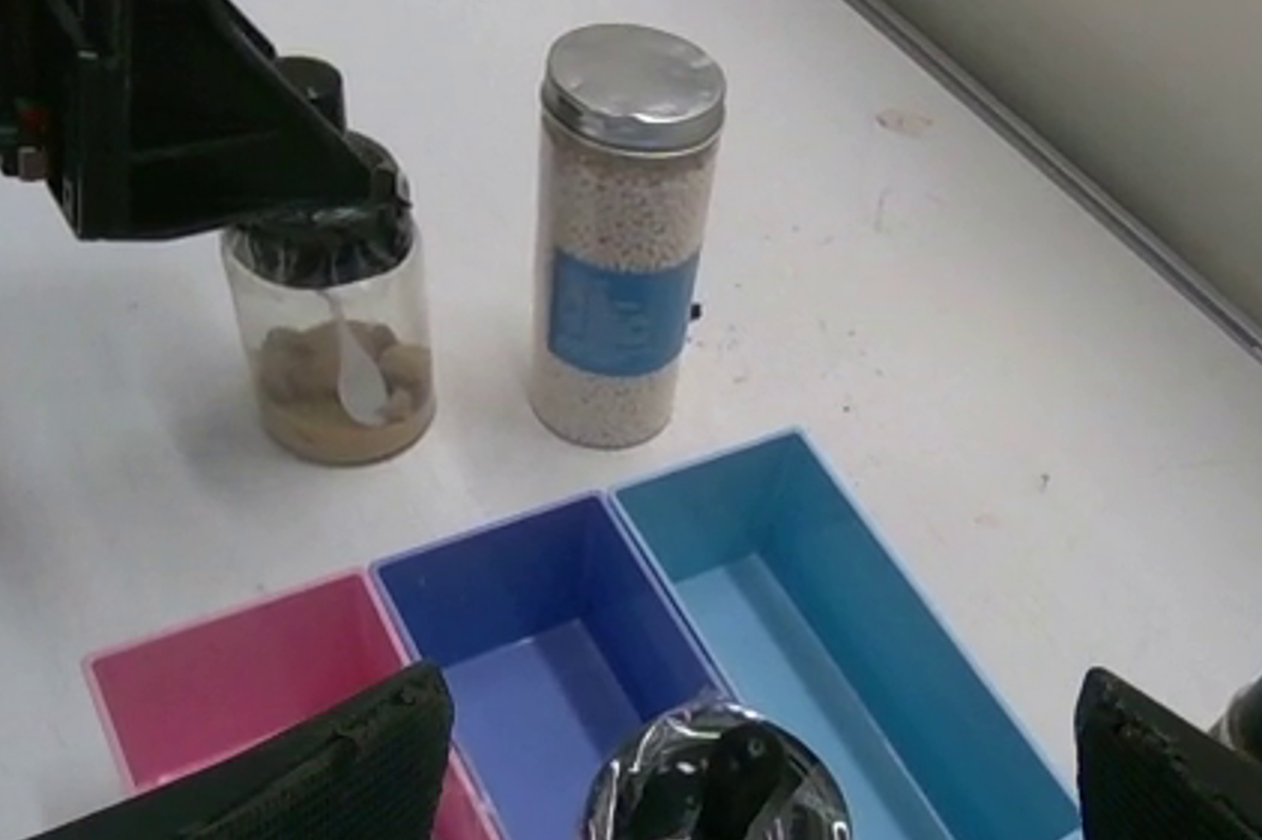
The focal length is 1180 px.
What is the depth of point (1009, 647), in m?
0.46
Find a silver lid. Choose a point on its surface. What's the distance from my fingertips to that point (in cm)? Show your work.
Where the fingertips would meet: at (758, 695), depth ≈ 14.9 cm
Silver lid: at (623, 85), depth ≈ 36.7 cm
Forward = object depth - fingertip depth = 36.7 - 14.9 = 21.8 cm
Right of the fingertips ≈ -5.2 cm
Down from the fingertips ≈ -16.7 cm
Distance = sqrt(forward^2 + right^2 + down^2) = sqrt(21.8^2 + (-5.2)^2 + (-16.7)^2) = 27.9 cm
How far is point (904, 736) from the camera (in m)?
0.41
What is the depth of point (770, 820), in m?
0.26
